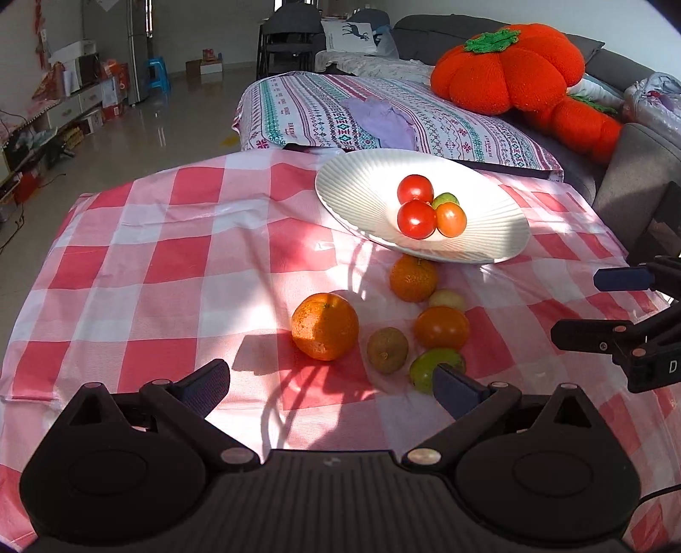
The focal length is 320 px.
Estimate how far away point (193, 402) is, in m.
0.105
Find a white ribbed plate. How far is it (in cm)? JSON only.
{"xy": [349, 187], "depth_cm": 30.5}
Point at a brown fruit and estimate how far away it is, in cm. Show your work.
Pixel: (387, 350)
Edge pixels: (367, 360), (408, 340)
Size in pixels = √((408 − 367)² + (360 − 340)²) = 46 px
Physical size ≈ 2.8 cm
Depth = focal length × physical size ÷ size in pixels = 320 × 2.8 ÷ 46 = 19.5 cm
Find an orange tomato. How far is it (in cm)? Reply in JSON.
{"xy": [442, 329], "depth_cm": 19.2}
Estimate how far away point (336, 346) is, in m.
0.184
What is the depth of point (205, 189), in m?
0.314
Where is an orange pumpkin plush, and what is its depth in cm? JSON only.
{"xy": [506, 64], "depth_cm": 41.3}
